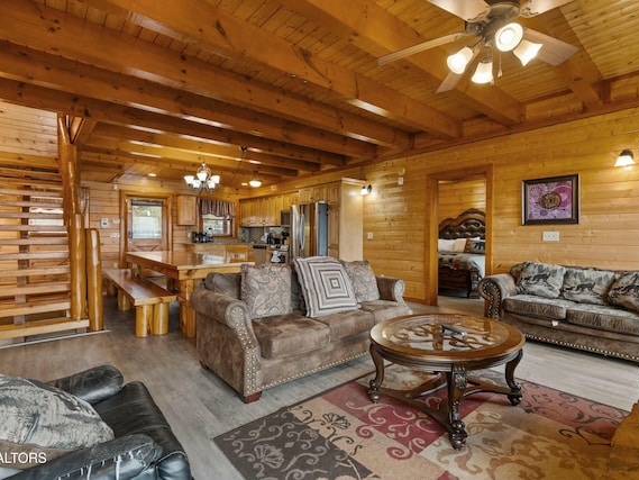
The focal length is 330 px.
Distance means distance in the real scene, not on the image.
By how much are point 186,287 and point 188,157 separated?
136 inches

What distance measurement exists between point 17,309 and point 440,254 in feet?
22.9

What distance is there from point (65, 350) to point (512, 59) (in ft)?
17.9

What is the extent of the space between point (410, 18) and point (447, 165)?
3.01 meters

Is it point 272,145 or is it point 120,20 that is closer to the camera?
point 120,20

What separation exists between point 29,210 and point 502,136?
24.5 ft

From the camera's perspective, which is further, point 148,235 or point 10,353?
point 148,235

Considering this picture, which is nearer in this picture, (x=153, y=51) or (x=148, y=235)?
(x=153, y=51)

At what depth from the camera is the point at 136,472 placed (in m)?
0.89

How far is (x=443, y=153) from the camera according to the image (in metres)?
5.42

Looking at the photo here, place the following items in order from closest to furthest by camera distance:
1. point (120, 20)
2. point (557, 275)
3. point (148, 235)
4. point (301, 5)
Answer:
point (301, 5) < point (120, 20) < point (557, 275) < point (148, 235)

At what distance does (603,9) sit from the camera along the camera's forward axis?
2663 mm

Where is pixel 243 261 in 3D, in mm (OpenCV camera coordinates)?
(-1087, 301, 4617)

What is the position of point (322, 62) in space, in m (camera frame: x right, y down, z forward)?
(0.02, -1.71, 3.19)

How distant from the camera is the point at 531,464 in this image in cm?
179

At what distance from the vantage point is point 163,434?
1.18 m

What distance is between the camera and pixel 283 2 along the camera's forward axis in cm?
206

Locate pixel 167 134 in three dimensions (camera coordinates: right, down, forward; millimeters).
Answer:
(-2288, -1587, 4864)

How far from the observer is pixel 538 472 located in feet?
5.70

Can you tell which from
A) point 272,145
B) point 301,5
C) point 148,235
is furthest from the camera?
point 148,235

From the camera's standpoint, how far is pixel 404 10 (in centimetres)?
262

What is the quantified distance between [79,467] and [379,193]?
19.7 feet

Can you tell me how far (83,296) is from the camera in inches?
158
